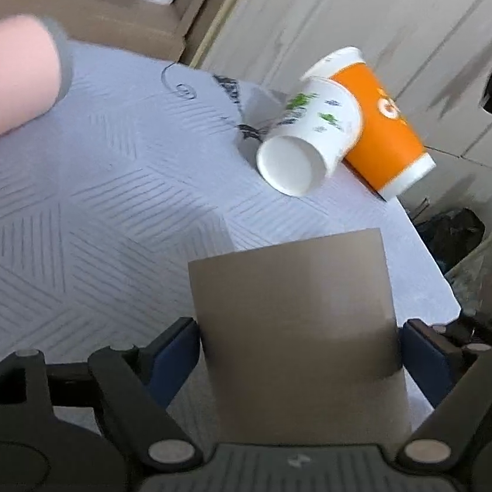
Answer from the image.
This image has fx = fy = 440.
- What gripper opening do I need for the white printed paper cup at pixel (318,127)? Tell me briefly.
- Looks like 5.2 centimetres.
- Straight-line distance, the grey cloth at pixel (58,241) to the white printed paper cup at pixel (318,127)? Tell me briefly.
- Just about 18.6 centimetres.
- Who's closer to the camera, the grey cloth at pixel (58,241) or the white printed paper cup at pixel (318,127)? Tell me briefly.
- The nearer one is the grey cloth.
